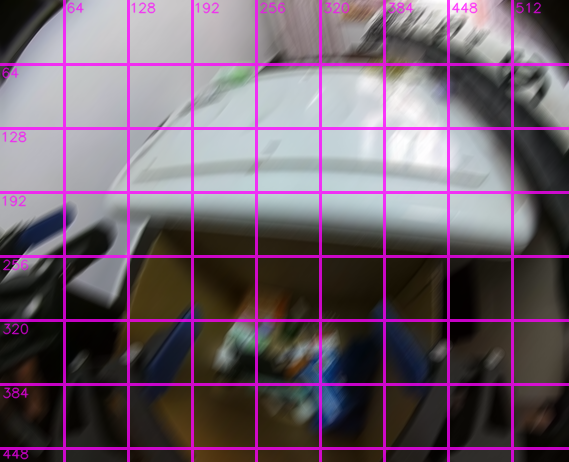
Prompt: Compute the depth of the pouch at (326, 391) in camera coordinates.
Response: 33.0 cm.

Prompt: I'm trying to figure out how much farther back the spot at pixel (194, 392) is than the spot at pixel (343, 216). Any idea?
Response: 19.0 cm.

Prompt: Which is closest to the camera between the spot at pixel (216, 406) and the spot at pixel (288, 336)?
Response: The spot at pixel (216, 406).

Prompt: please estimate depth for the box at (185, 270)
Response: 34.3 cm.

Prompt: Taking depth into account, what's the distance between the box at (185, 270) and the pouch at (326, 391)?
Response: 33.2 cm.

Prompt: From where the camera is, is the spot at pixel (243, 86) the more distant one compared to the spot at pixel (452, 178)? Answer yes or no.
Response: Yes.

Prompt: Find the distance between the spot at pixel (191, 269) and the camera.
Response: 35.8 cm.

